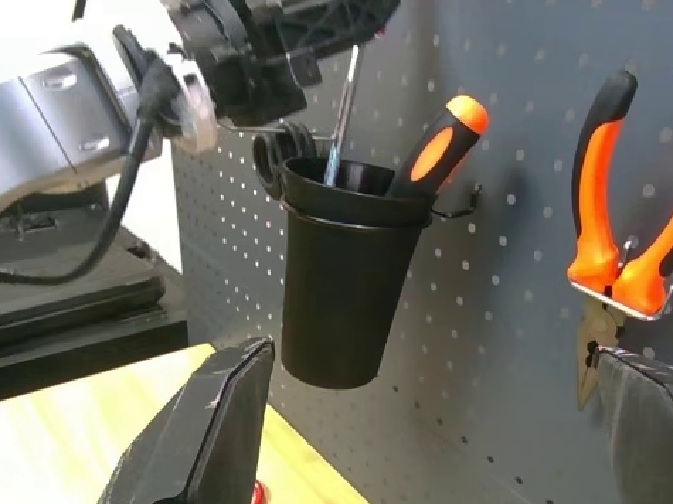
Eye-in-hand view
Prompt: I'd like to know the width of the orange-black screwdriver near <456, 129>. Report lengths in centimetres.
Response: 2.1 centimetres

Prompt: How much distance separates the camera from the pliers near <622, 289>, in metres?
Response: 0.238 metres

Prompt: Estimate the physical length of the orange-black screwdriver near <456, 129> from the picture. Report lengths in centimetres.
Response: 5.5 centimetres

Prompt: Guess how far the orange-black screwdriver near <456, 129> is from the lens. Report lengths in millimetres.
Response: 264 millimetres

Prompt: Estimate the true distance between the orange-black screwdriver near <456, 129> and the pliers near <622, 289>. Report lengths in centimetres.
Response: 10.5 centimetres

